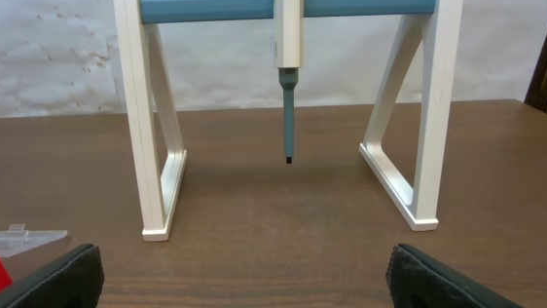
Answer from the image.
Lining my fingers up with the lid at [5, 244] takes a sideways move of 25.5 centimetres left.
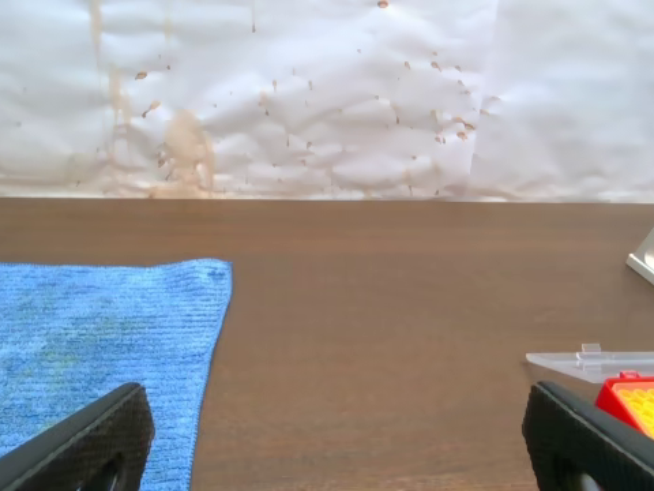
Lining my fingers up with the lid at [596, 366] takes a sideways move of 20.2 centimetres right.
